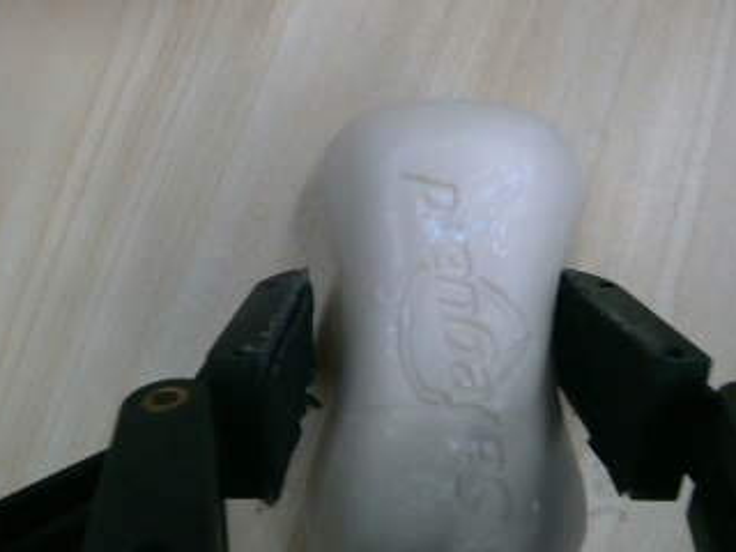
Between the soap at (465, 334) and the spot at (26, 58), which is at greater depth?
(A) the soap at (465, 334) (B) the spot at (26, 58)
(B)
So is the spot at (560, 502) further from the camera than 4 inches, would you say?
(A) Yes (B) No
(B)
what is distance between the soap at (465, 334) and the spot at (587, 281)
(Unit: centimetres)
2.3 centimetres.
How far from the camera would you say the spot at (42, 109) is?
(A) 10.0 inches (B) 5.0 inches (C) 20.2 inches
(B)
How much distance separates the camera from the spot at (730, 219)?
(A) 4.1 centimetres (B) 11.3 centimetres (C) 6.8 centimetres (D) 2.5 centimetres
(B)
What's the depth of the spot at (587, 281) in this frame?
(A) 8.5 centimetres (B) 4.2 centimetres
(A)
